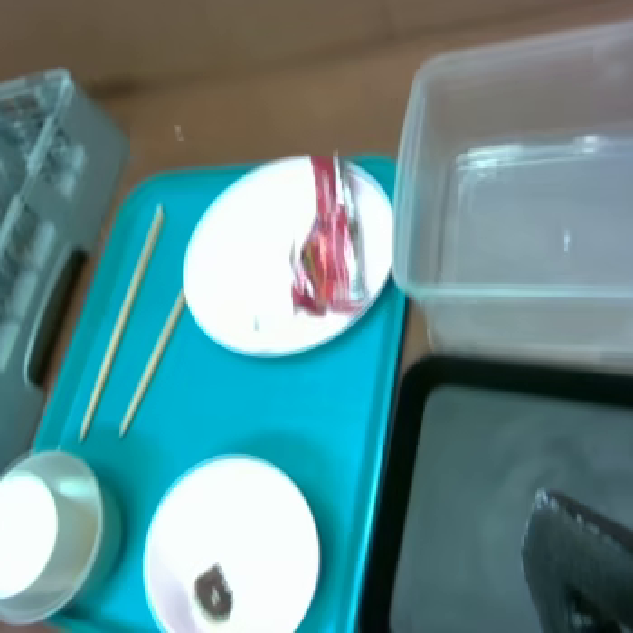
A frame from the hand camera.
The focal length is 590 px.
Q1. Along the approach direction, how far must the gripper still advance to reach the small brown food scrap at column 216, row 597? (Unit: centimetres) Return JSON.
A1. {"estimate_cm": 19.8}

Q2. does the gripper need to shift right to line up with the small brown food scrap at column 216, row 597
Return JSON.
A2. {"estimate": false}

